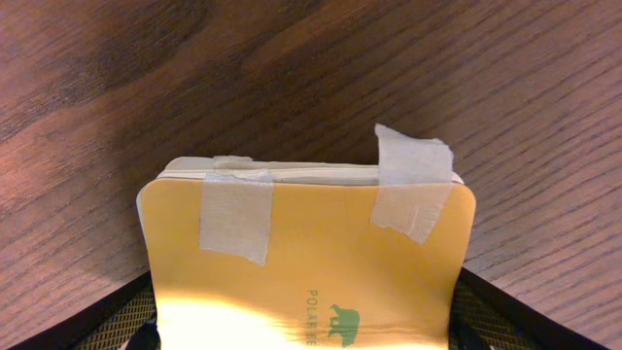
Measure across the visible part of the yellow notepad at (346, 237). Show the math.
Real span ≈ 7.9 cm
Edge pixels: (144, 237), (468, 237)
Apparent span = 468 − 144 = 324 px
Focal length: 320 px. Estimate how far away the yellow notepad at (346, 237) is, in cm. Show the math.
Depth = focal length × real span ÷ apparent span = 320 × 7.9 ÷ 324 = 7.8 cm
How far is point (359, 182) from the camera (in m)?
0.074
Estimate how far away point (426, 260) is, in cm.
7.7
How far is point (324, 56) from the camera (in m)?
0.082
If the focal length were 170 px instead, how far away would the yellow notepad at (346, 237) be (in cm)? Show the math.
Depth = focal length × real span ÷ apparent span = 170 × 7.9 ÷ 324 = 4.1 cm
